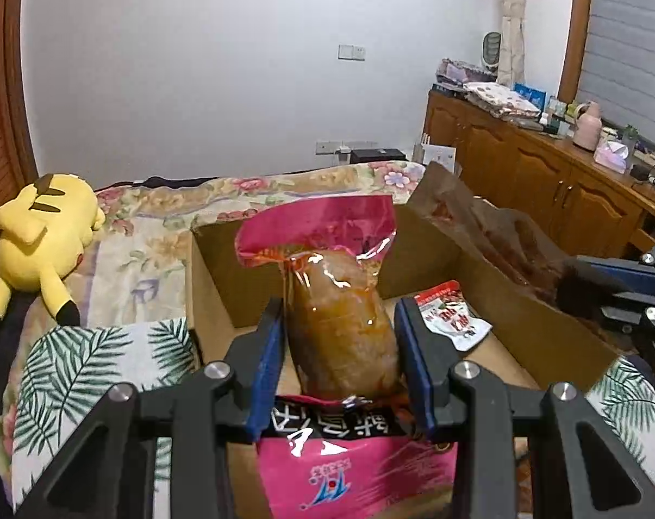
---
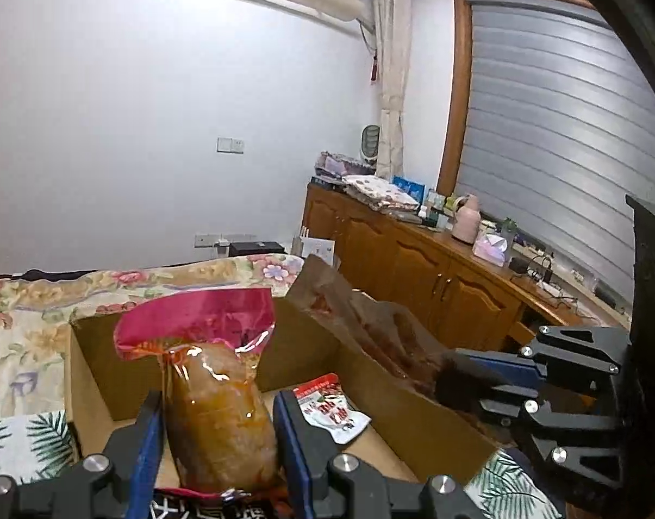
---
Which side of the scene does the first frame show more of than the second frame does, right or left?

left

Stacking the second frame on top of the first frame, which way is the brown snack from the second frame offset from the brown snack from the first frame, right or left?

left

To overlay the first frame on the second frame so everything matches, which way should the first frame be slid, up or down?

down

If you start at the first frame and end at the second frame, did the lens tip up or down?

up

